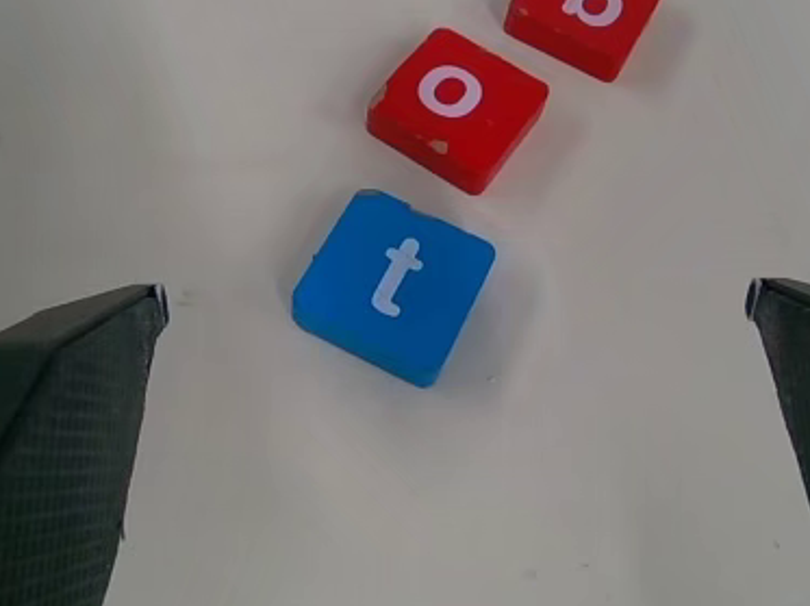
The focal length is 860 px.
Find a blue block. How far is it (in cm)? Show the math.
Pixel: (391, 285)
Endpoints: (322, 248), (465, 320)
Apparent size = √((465 - 322)² + (320 - 248)²) = 160 px
Actual size ≈ 3.1 cm
Distance = focal length × actual size / apparent size = 860 × 3.1 / 160 = 16.7 cm
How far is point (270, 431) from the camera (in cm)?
15.9
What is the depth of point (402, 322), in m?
0.162
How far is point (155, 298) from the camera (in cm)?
10.4
